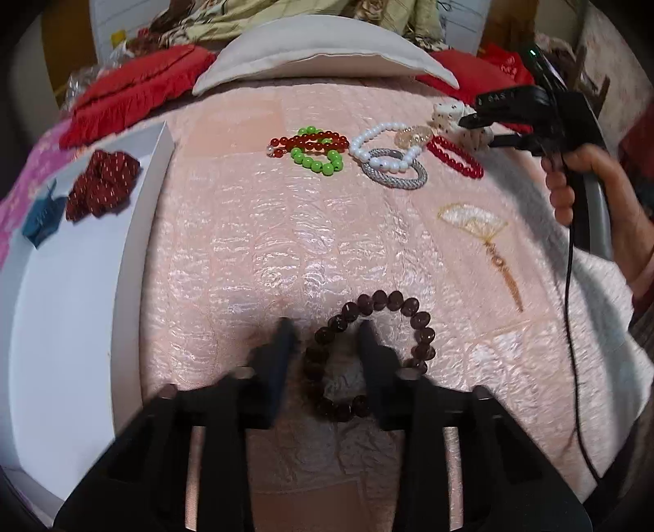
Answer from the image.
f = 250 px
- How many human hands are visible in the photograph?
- One hand
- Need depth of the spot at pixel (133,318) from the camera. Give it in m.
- Around 0.11 m.
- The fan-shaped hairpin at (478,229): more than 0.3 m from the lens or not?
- No.
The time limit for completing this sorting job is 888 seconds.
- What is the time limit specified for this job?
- 888 seconds
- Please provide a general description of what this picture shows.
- A black gripper is positioned near a dark bead bracelet on a pink quilted surface, with other beaded jewellery, a white tray holding scrunchies, and a hand holding a black device nearby.
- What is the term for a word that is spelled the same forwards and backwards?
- A palindrome
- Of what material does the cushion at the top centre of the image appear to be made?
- It appears to be made of fabric.
